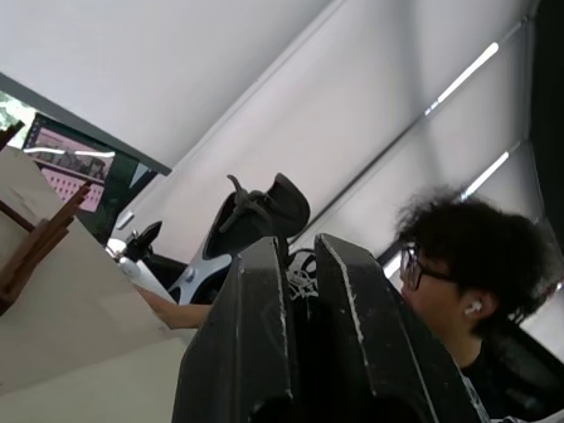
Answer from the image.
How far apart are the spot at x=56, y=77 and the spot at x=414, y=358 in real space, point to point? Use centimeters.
Measured point to point, the spot at x=56, y=77 and the spot at x=414, y=358 are 98.2 cm apart.
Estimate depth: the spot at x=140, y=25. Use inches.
Along the camera's viewing axis, the spot at x=140, y=25 is 38.4 in out.
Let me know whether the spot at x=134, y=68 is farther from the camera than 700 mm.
Yep
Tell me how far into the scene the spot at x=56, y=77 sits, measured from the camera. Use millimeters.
The spot at x=56, y=77 appears at a camera distance of 901 mm.
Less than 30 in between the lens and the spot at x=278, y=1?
Nope
